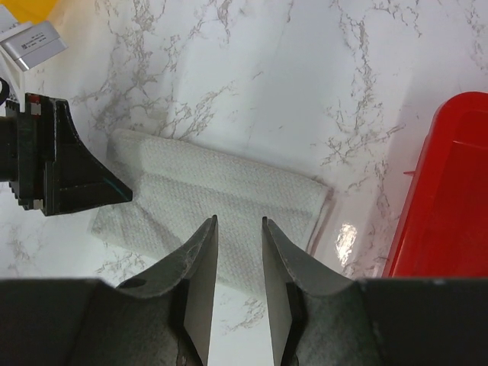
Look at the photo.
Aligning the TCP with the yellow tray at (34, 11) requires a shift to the left.
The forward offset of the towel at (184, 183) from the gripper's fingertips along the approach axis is 137 millimeters.
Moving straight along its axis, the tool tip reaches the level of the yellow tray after 317 millimeters.
